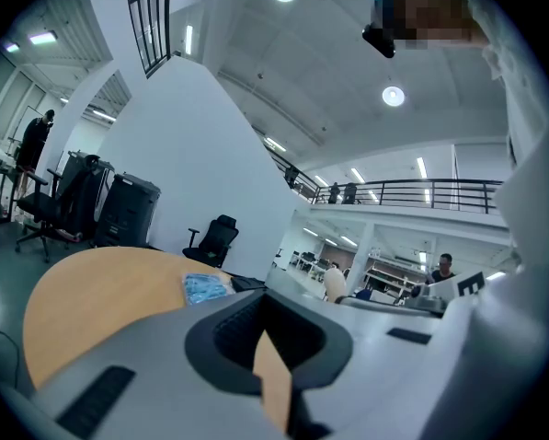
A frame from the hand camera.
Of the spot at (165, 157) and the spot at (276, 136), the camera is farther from the spot at (276, 136).
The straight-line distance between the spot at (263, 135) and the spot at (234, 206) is 536 centimeters.
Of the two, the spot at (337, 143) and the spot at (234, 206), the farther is the spot at (337, 143).
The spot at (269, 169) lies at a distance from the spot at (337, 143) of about 408 centimeters.
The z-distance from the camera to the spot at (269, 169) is 259 centimeters.
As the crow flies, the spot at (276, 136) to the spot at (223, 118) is 495 centimeters.
